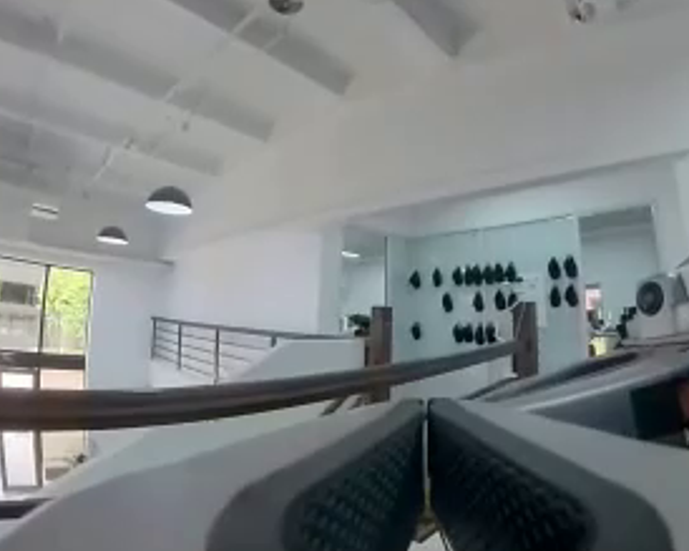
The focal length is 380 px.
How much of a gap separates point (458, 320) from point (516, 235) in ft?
4.559

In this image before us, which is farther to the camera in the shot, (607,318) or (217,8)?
(607,318)

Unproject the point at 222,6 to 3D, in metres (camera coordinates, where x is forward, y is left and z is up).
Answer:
(2.869, 1.175, 2.310)

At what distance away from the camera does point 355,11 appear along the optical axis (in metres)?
2.805

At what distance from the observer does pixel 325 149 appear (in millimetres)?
4220

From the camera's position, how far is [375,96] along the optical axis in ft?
12.242

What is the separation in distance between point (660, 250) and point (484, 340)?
7.889 ft

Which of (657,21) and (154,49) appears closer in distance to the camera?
(657,21)

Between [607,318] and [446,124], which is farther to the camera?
[607,318]

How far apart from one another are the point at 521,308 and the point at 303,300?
279.3 cm

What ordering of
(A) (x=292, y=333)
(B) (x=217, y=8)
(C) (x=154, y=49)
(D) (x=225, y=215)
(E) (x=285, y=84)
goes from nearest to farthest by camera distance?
1. (B) (x=217, y=8)
2. (C) (x=154, y=49)
3. (E) (x=285, y=84)
4. (A) (x=292, y=333)
5. (D) (x=225, y=215)

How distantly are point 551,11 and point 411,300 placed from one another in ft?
13.552

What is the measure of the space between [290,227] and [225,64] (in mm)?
1998

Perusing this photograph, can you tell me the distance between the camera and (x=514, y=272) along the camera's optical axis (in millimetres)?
4452

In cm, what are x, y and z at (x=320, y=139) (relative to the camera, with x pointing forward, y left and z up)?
(429.9, 31.2, 157.6)

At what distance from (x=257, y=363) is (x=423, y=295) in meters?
3.183

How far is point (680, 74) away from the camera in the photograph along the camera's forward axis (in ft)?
5.634

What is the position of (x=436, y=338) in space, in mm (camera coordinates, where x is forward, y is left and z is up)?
(5190, -1249, -895)

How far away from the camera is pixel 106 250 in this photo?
6750 mm

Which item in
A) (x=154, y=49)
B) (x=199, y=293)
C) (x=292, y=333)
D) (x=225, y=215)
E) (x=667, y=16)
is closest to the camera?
(x=667, y=16)

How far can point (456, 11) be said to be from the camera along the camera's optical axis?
8.533ft

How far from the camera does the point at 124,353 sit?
24.359ft

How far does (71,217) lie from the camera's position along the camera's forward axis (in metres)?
6.251
